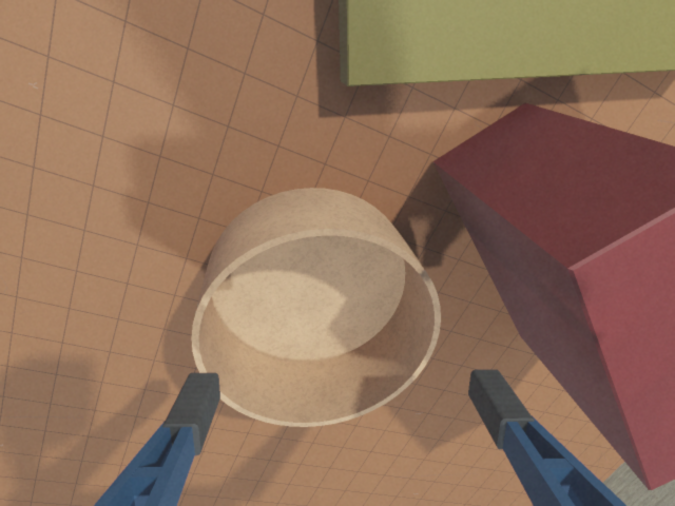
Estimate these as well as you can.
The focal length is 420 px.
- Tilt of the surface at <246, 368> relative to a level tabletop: 89°
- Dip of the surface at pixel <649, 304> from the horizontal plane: 0°
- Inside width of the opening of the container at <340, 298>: 9.7 cm
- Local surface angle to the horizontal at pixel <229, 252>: 89°
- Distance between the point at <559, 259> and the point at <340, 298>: 11.9 cm
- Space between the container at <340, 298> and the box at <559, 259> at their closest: 2.9 cm
